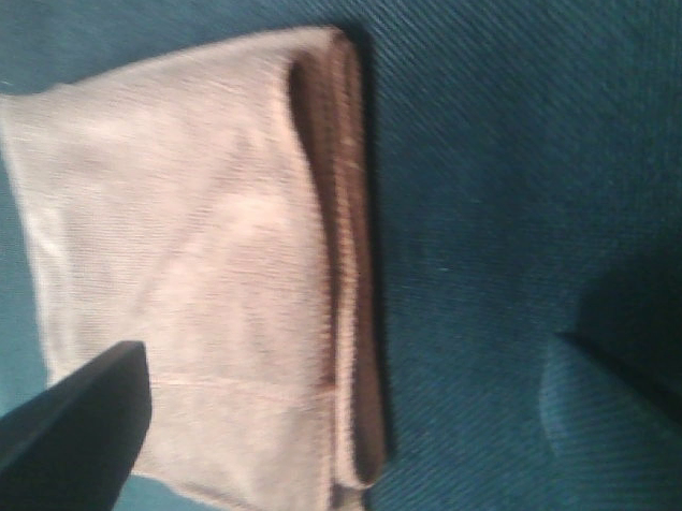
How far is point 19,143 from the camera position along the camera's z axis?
215 mm

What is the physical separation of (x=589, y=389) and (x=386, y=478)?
0.086m

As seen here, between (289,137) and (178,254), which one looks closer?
(289,137)

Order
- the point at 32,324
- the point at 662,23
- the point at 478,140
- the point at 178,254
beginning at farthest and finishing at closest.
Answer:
the point at 32,324
the point at 178,254
the point at 478,140
the point at 662,23

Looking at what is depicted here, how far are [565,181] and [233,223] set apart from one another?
0.086 m

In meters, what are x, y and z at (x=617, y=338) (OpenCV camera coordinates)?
(0.060, 0.018, 0.118)

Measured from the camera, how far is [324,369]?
146 mm

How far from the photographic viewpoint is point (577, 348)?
97 mm

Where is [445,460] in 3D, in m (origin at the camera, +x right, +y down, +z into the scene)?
(0.029, 0.056, 0.150)

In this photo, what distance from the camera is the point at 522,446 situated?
13.7 centimetres

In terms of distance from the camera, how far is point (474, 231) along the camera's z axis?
5.14 inches

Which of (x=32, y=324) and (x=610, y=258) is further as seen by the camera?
(x=32, y=324)

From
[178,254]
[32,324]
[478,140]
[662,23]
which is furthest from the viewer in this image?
[32,324]

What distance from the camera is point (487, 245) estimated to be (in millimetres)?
130

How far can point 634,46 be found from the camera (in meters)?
0.105

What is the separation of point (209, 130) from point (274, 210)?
0.100 ft

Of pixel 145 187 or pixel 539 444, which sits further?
pixel 145 187

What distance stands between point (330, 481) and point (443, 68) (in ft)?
0.379

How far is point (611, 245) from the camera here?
11.5 centimetres

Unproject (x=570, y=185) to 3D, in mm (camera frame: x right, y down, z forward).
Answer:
(50, -15, 117)

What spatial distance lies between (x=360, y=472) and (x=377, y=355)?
0.107 feet

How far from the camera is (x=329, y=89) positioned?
0.127 m

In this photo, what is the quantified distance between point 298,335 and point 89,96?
0.368ft
